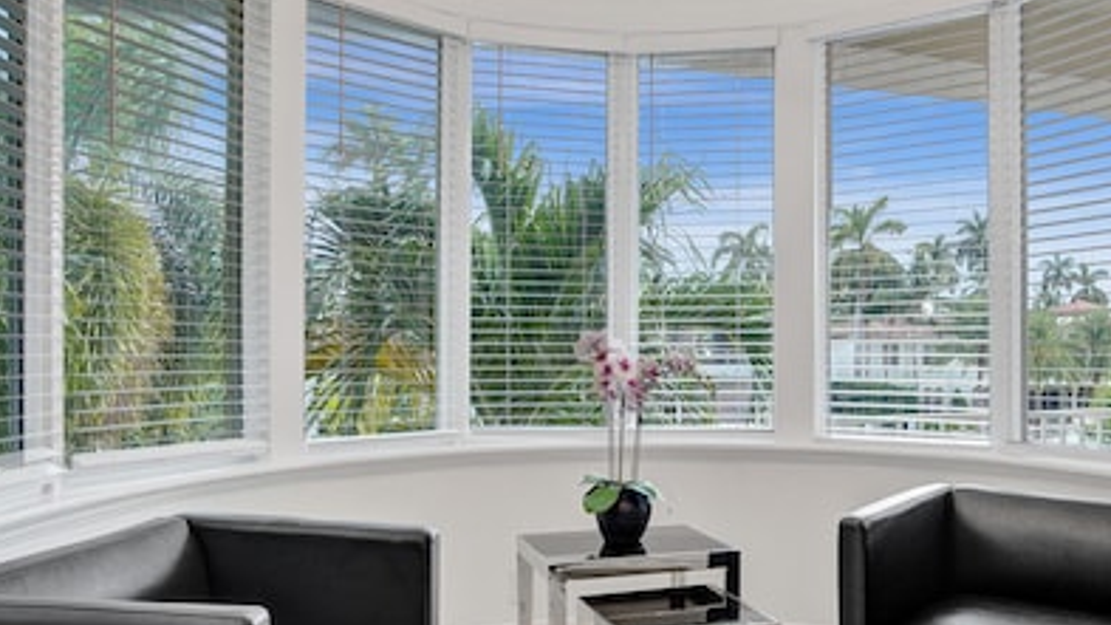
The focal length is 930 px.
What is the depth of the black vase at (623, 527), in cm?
262.9
